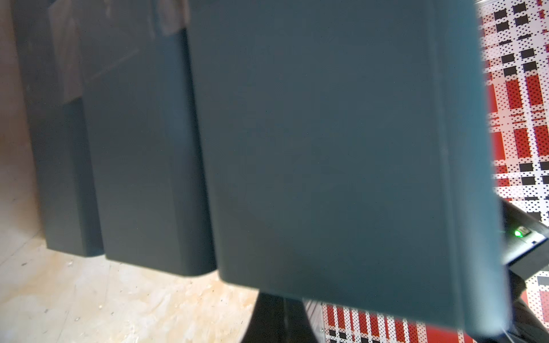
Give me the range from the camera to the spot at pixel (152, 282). Depth: 19 centimeters.
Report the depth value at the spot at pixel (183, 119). Estimated at 6 centimeters.
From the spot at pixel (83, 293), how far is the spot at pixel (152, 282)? Close to 5 centimeters.
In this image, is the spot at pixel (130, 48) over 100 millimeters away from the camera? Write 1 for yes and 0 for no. 0
